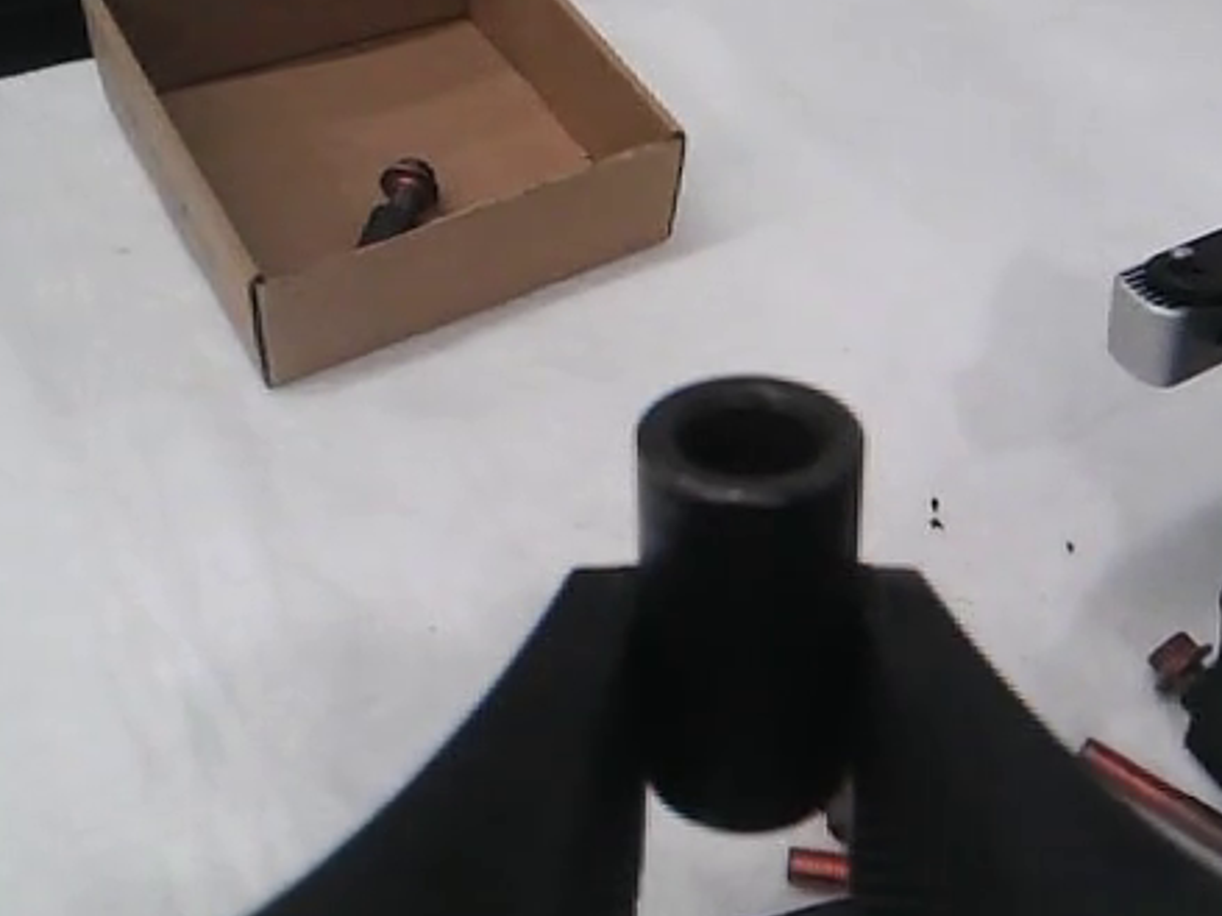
the black sleeve tip-to-tip length	0.04 meters
larger camera distance the black sleeve or the tabletop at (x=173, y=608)	The tabletop
distance from the black sleeve at (x=752, y=508) to the tabletop	0.32 meters
